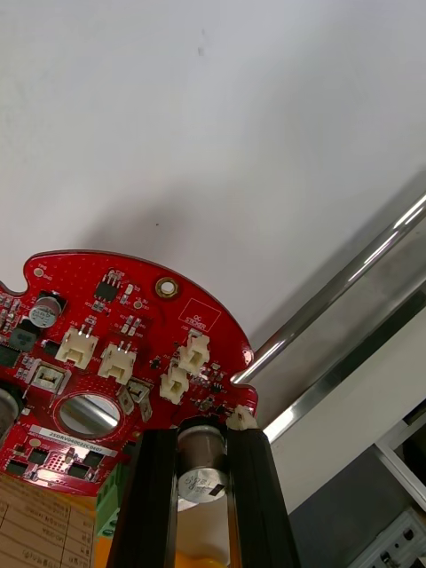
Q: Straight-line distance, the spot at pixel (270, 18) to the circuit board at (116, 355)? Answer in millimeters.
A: 133 millimetres.
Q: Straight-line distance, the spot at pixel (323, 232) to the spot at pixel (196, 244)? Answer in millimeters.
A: 60 millimetres.
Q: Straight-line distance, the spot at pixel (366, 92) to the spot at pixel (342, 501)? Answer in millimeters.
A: 1610 millimetres.
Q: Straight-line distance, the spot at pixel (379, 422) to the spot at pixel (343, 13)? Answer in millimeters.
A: 215 millimetres.
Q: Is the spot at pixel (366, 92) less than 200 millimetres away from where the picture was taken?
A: Yes.
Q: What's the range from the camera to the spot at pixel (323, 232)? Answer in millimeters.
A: 162 millimetres.
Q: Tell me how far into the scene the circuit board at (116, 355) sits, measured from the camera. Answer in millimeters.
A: 98 millimetres.
